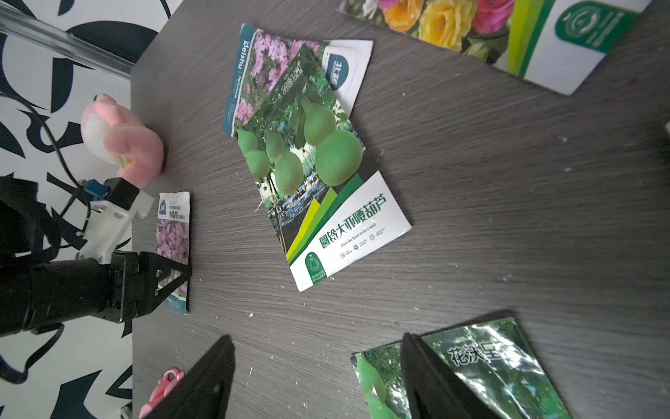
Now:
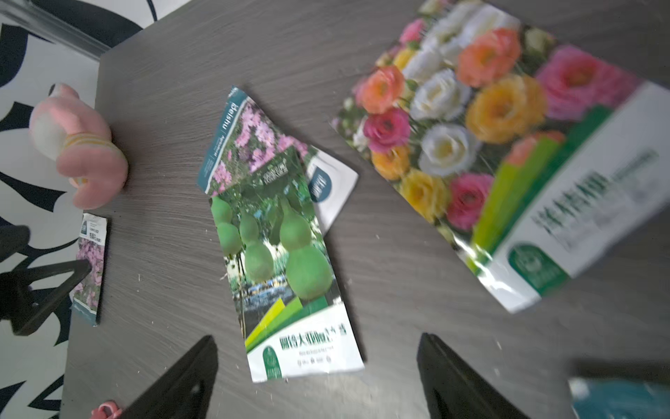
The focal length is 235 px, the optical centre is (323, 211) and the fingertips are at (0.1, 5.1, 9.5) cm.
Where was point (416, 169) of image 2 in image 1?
[433, 0]
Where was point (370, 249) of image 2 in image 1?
[399, 110]
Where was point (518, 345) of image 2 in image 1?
[590, 126]
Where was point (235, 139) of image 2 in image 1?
[250, 71]
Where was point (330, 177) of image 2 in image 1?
[345, 57]
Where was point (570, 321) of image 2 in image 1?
[650, 69]
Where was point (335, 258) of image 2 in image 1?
[364, 137]
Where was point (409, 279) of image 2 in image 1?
[445, 119]
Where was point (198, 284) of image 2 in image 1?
[236, 225]
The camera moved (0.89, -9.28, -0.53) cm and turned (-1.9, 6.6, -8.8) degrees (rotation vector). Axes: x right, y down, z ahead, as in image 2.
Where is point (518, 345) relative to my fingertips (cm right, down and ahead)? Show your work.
In image 1: (590, 126)
Lens distortion: small
Without the rotation = (590, 126) rotated by (1.9, -6.6, 8.8) degrees = (546, 163)
Shift in y = 163 - 345 = -182 px
Pixels from centre = 163 - 211 = -48 px
Depth = (focal length × move down - pixels from centre × move ahead) / shift = (235 × (-9.28) - (-48) × (-0.53)) / (-182) = (-2180.8 - 25.44) / (-182) = -2206.24 / (-182) = 12.1 cm
Right of the camera ≈ 10.1 cm
Down from the camera ≈ 6.4 cm
From the fingertips = (right, down, depth) - fingertips = (10.1, 6.4, 12.1) - (0.1, 5.1, 9.5) = (10.0, 1.3, 2.6) cm
Between the fingers? no
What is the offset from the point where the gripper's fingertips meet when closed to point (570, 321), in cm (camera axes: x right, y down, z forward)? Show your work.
In image 1: (650, 69)
Lens distortion: small, but non-square pixels can throw off triangulation
Depth ≈ 12.1 cm
Right of the camera ≈ 12.8 cm
Down from the camera ≈ 5.3 cm
From the fingertips = (right, down, depth) - fingertips = (12.8, 5.3, 12.1) - (0.1, 5.1, 9.5) = (12.7, 0.2, 2.6) cm
Between the fingers? no
